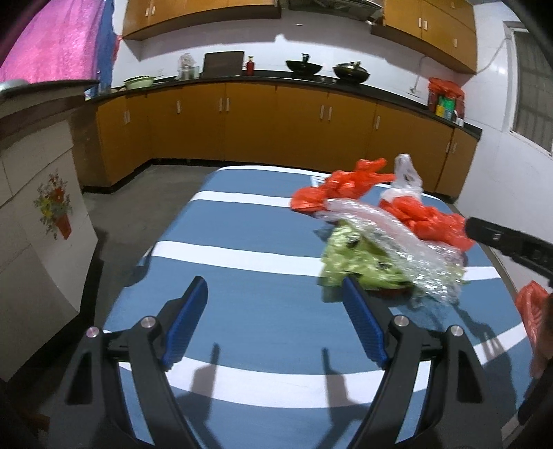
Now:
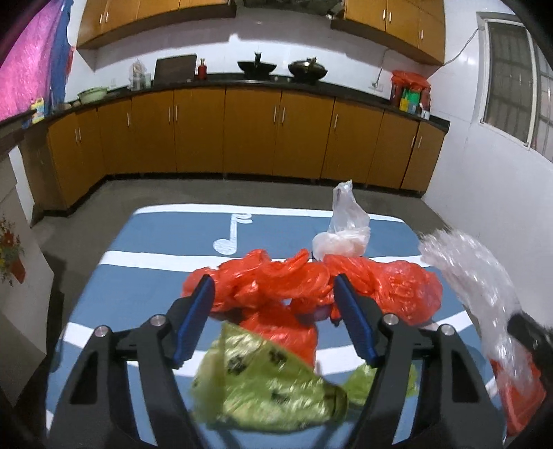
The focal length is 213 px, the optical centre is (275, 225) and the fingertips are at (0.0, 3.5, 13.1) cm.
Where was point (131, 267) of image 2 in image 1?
[228, 202]
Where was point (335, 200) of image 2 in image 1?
[397, 166]
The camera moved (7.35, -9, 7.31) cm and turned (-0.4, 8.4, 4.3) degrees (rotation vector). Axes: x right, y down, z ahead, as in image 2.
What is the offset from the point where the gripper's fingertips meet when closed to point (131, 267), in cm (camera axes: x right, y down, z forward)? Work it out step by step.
In image 1: (228, 202)
Lens distortion: too large to triangulate
Depth ≈ 23.8 cm
Right of the camera ≈ -19.8 cm
Down from the camera ≈ 5.7 cm
Offset = (right, down, depth) − fingertips = (-19.8, 5.7, 23.8) − (0.0, 3.5, 13.1) = (-19.8, 2.2, 10.7) cm
Between the fingers? no
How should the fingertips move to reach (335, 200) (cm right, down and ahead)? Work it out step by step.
In image 1: (397, 166)
Lens distortion: too large to triangulate
Depth ≈ 28.0 cm
Right of the camera ≈ 8.2 cm
Down from the camera ≈ -3.4 cm
Offset = (right, down, depth) − fingertips = (8.2, -3.4, 28.0) − (0.0, 3.5, 13.1) = (8.2, -6.9, 14.9) cm
Between the fingers? no
